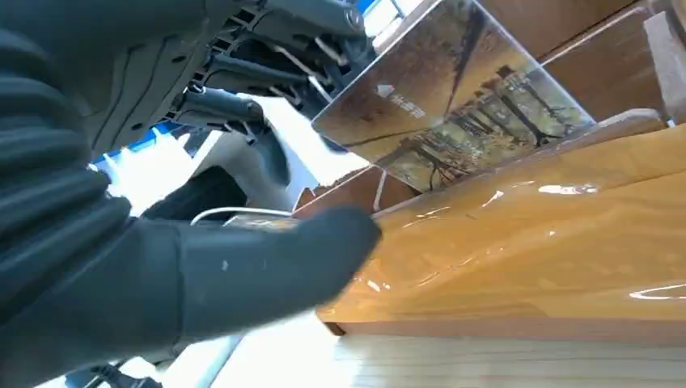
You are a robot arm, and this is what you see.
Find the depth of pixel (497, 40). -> ~6.0 centimetres.
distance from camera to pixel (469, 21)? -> ~5.8 centimetres.
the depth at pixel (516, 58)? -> ~6.3 centimetres.
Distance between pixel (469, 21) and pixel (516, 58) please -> ~1.2 centimetres.
